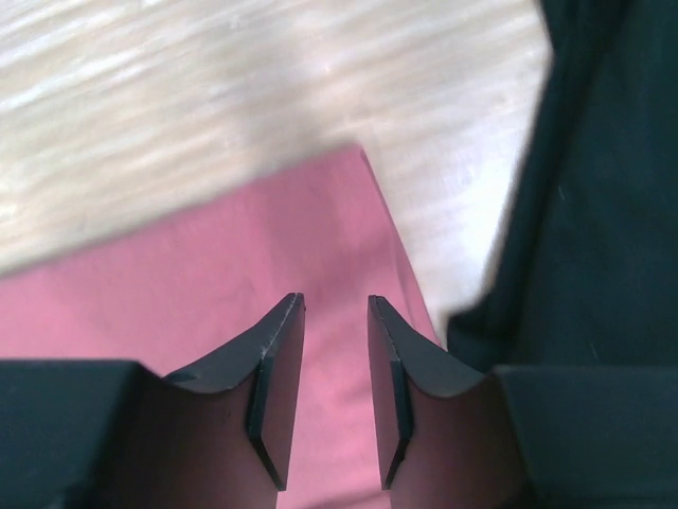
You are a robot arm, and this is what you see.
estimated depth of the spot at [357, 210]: 0.19 metres.
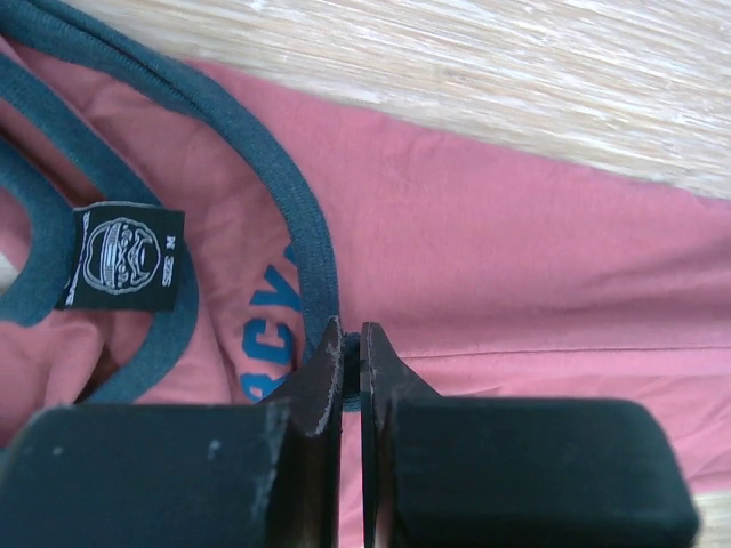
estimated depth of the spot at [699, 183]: 0.28 metres.
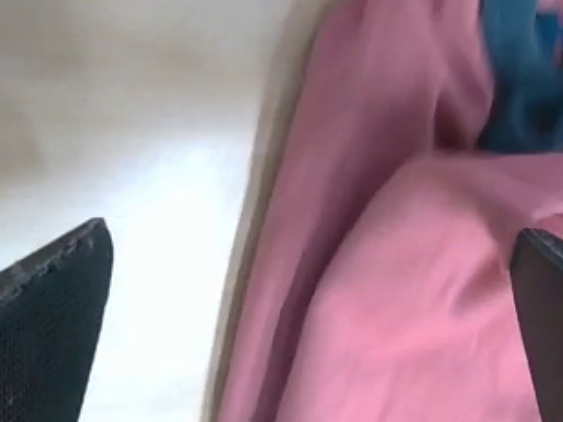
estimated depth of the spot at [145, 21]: 0.17 metres.
